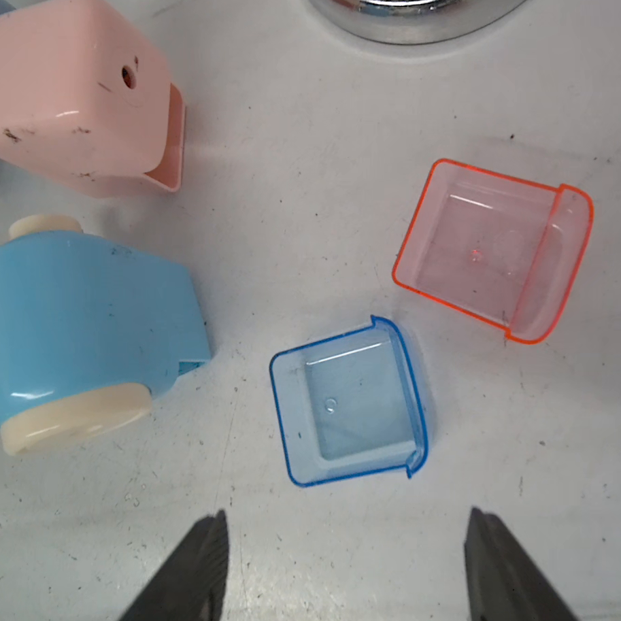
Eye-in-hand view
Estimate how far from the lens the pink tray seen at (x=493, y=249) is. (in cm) It's 20 centimetres away.
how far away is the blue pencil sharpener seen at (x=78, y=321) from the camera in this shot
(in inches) Approximately 6 inches.
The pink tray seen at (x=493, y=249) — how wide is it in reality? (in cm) Approximately 7 centimetres.
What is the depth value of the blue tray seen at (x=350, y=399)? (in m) It's 0.21 metres away.
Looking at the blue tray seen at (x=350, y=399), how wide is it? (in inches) Just about 3 inches.
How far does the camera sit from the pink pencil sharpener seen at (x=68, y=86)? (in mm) Maybe 171 millimetres.
